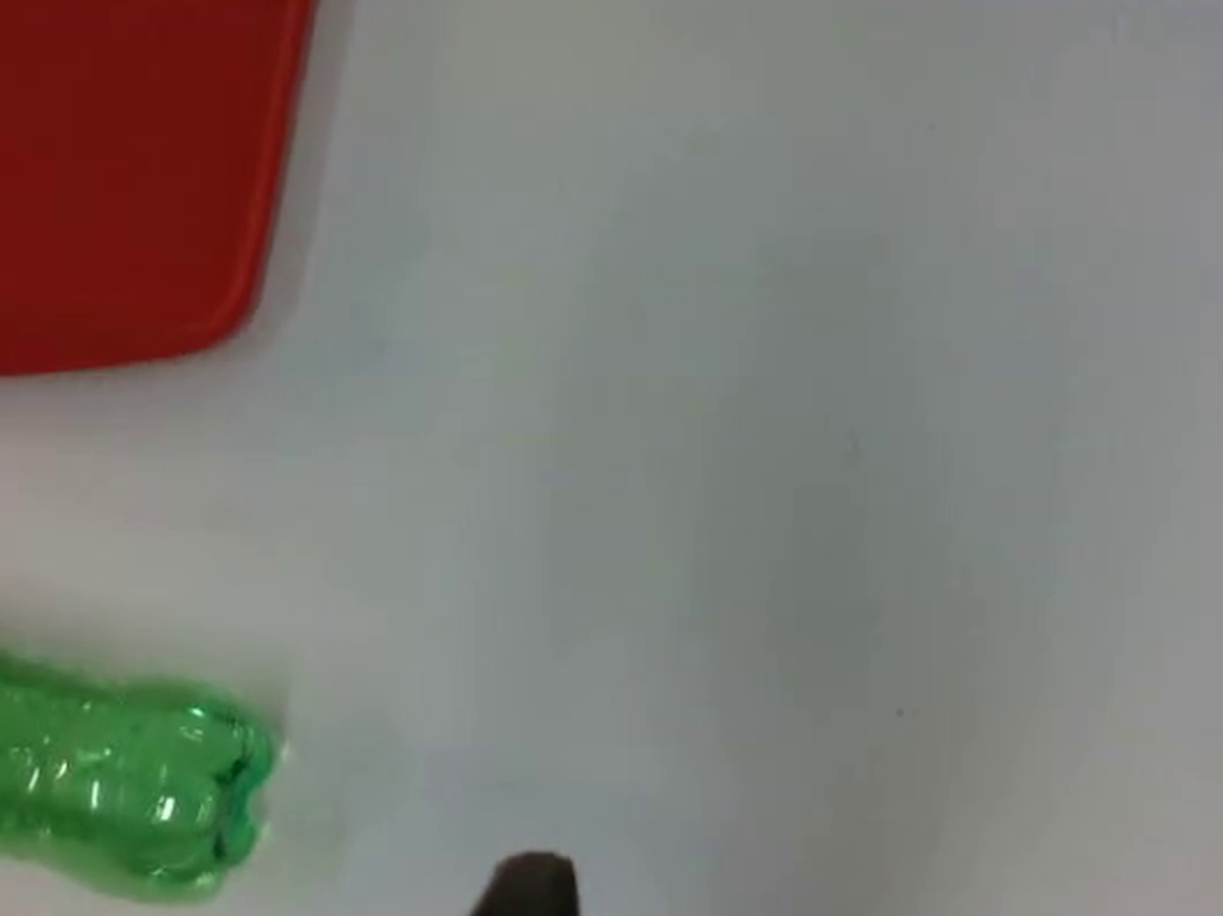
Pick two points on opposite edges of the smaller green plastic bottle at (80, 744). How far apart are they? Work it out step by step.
True size ≈ 5.2 cm
Opposite edges: (56, 863), (94, 680)
Size in the image = √((94 − 56)² + (863 − 680)²) = 187 px
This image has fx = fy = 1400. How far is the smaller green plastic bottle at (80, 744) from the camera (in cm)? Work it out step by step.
Distance from the camera = focal length × true size ÷ size in the image = 1400 × 5.2 ÷ 187 = 38.9 cm
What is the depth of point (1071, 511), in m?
0.456
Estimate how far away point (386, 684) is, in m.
0.437
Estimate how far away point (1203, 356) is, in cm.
47.1
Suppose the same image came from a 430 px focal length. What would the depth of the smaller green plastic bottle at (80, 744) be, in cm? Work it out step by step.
Distance from the camera = focal length × true size ÷ size in the image = 430 × 5.2 ÷ 187 = 12.0 cm
